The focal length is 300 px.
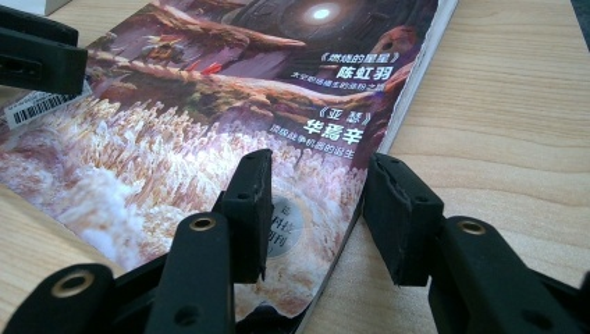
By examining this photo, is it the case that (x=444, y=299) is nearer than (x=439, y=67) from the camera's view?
Yes

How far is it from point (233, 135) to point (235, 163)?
1.5 cm

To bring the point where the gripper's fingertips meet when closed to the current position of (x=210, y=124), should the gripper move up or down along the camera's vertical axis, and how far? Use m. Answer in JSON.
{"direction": "up", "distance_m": 0.024}

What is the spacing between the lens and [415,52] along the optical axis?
0.123m

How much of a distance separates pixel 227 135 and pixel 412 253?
0.079 metres

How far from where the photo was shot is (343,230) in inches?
3.53

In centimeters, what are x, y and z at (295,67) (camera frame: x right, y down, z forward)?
(0.1, -4.7, 14.3)

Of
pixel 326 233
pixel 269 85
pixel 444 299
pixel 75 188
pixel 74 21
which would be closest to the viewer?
pixel 444 299

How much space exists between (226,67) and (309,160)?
3.17 inches

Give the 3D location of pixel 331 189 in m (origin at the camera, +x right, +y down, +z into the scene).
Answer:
(0.012, 0.007, 0.096)

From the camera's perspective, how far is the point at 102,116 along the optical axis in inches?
5.37

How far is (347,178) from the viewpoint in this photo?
0.097 meters

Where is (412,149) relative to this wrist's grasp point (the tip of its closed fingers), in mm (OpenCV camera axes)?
(40, -14, 14)

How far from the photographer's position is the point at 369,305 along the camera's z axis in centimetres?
9.5

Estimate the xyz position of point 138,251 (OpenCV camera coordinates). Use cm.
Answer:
(-4.8, 2.6, 9.3)

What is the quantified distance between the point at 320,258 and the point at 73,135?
120 mm

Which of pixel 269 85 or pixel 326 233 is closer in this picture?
pixel 326 233

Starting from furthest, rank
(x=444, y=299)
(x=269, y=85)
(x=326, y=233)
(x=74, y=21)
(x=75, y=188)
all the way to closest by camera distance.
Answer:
(x=74, y=21), (x=269, y=85), (x=75, y=188), (x=326, y=233), (x=444, y=299)

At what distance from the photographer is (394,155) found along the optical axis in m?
0.124

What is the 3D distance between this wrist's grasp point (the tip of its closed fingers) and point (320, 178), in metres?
0.014

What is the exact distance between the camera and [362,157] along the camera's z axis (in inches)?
3.92

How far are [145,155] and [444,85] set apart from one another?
13.7 cm

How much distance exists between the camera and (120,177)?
0.109 metres

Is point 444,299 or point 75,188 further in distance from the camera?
point 75,188

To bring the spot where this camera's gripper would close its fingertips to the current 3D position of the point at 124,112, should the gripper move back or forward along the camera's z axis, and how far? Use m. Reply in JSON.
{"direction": "forward", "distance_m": 0.024}

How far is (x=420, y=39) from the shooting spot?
0.127 meters
